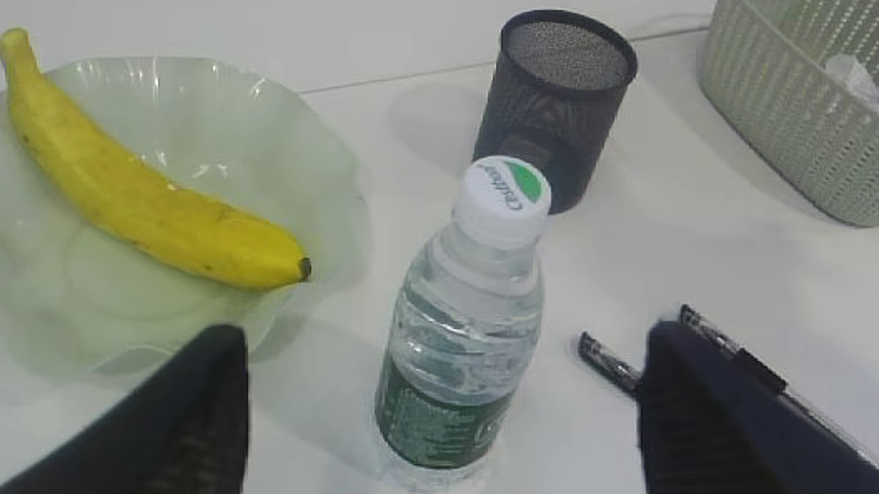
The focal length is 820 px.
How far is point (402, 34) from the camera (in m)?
0.645
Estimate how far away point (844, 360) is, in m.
0.480
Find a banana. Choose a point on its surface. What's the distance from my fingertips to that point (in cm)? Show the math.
Where the fingertips would meet: pixel (447, 382), depth: about 12.0 cm
Banana: pixel (193, 233), depth: about 41.9 cm
Ahead = object depth - fingertip depth = 41.9 - 12.0 = 29.9 cm
Right of the fingertips: about -12.4 cm
Down from the fingertips: about 0.2 cm
Distance = sqrt(ahead^2 + right^2 + down^2) = sqrt(29.9^2 + (-12.4)^2 + 0.2^2) = 32.4 cm
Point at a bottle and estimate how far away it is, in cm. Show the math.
Position in the image: (465, 333)
Opposite edges: (395, 308), (535, 343)
Apparent size = sqrt((535 - 395)^2 + (343 - 308)^2) = 144 px
True size: about 5.6 cm
Distance from the camera = focal length * true size / apparent size = 820 * 5.6 / 144 = 31.9 cm
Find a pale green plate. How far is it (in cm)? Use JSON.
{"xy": [2, 250], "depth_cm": 42.0}
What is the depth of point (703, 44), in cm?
70.9
